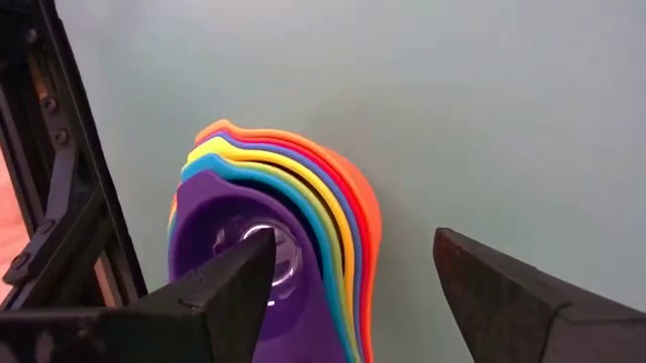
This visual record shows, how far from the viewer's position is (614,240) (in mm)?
135

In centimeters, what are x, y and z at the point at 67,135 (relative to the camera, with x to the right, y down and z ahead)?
(-15.6, -3.0, 19.5)

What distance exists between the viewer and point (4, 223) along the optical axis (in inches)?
9.59

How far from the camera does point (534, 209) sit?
0.142m

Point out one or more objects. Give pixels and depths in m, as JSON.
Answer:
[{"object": "measuring cups", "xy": [295, 272], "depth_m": 0.117}]

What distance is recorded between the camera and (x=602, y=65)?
0.130m

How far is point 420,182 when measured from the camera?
0.510ft

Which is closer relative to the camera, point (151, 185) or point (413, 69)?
point (413, 69)

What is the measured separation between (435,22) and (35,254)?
21.9 centimetres

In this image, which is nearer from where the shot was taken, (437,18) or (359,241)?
(359,241)

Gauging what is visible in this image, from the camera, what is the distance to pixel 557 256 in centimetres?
14.1

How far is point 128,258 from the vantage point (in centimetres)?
19.9

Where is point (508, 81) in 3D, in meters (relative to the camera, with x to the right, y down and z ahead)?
(0.079, -0.045, 0.140)

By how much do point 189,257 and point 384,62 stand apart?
121mm

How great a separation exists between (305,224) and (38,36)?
21.3 cm

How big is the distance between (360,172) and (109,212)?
156mm

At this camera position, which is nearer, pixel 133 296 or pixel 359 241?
pixel 359 241

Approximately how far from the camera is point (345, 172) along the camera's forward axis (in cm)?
11.4
